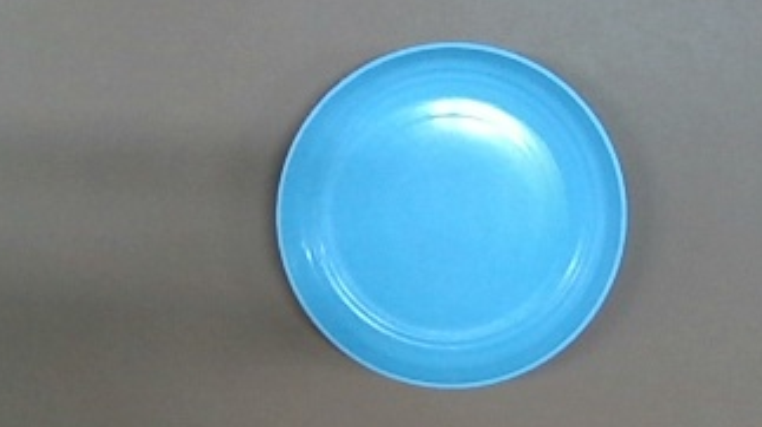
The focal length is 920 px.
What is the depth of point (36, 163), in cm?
53.3
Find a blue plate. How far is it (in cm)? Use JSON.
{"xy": [454, 215], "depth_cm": 53.1}
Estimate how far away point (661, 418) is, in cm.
55.7
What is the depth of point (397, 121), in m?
0.52
